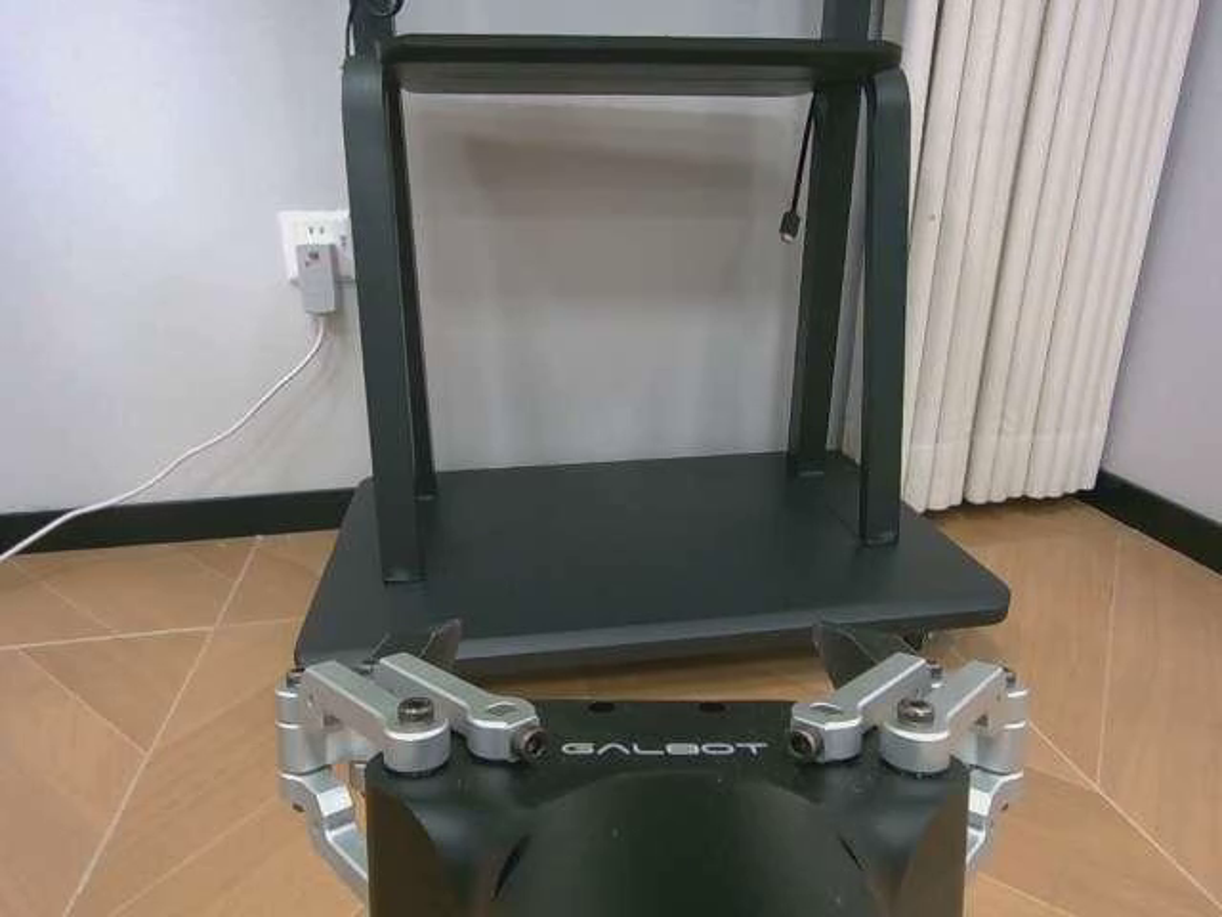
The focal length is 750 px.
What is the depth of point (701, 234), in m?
1.03
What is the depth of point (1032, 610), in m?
0.87
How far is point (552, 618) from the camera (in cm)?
71.2
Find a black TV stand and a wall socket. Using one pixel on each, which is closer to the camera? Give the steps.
Black TV stand: at (613, 562), depth ≈ 81.0 cm
Wall socket: at (302, 228), depth ≈ 92.5 cm
Compare the depths: 81.0 < 92.5
Closer to the camera: black TV stand
